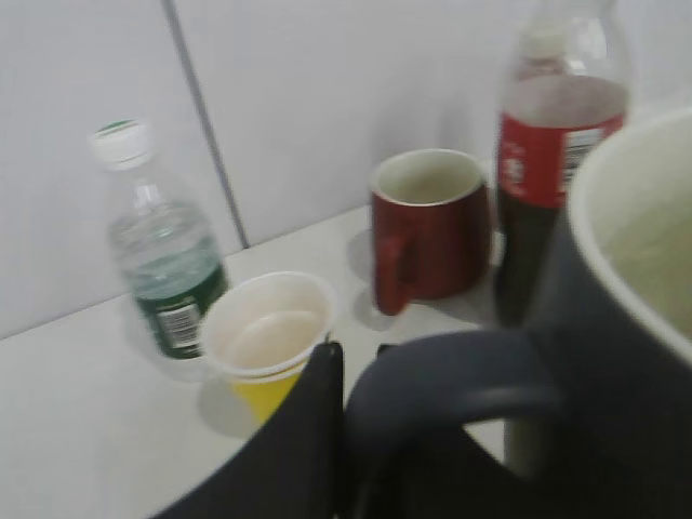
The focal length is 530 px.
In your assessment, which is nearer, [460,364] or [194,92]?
[460,364]

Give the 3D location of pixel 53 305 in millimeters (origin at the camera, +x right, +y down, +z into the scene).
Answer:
(-234, 51, 429)

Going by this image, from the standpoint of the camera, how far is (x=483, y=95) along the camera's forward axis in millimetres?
510

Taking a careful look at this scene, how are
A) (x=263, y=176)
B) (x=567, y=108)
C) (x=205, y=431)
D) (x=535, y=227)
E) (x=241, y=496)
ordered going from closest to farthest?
(x=241, y=496) → (x=567, y=108) → (x=535, y=227) → (x=205, y=431) → (x=263, y=176)

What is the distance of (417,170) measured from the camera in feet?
1.31

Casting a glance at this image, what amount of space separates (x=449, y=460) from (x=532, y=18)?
49.7 cm

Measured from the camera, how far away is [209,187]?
1.439 ft

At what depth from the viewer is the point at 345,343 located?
1.209ft

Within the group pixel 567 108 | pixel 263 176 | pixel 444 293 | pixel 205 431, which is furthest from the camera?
pixel 263 176

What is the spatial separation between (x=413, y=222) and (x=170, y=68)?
0.675 feet

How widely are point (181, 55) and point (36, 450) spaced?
0.28 m

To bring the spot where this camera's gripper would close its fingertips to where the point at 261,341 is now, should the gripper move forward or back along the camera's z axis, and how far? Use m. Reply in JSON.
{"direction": "forward", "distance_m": 0.179}

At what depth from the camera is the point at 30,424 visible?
1.155 feet

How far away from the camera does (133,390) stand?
0.36m

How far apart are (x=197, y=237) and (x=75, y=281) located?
169 mm

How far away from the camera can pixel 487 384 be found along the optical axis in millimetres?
68

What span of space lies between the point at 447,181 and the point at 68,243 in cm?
29.0

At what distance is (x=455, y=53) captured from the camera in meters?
0.47

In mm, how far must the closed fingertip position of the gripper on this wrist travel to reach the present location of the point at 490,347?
53

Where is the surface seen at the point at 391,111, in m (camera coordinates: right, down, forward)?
(0.041, -0.116, 0.477)

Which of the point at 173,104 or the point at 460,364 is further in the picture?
the point at 173,104

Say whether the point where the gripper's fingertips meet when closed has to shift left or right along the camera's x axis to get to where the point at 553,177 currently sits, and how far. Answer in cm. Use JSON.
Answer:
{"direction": "right", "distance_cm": 10.0}

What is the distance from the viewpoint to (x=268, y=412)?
280 mm

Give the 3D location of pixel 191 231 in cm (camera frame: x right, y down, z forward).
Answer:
(-9.2, -0.6, 31.7)

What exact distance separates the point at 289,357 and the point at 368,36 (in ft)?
0.92

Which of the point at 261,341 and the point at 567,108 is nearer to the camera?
the point at 567,108

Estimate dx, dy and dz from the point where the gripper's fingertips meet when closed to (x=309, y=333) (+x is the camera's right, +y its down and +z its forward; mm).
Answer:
(-23, 16, 175)
